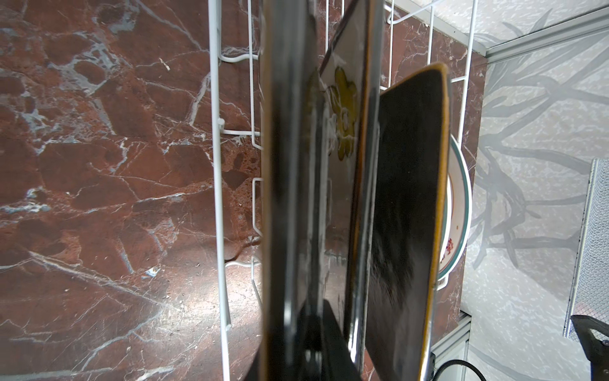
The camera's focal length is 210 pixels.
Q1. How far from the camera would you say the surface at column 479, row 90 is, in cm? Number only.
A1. 54.7

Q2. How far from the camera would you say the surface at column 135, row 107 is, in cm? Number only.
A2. 20.7

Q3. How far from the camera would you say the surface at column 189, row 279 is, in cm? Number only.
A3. 25.0

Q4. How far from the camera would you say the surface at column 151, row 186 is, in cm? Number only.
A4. 22.1

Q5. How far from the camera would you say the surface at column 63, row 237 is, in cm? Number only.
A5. 19.2

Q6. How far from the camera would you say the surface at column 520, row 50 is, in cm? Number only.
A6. 53.2

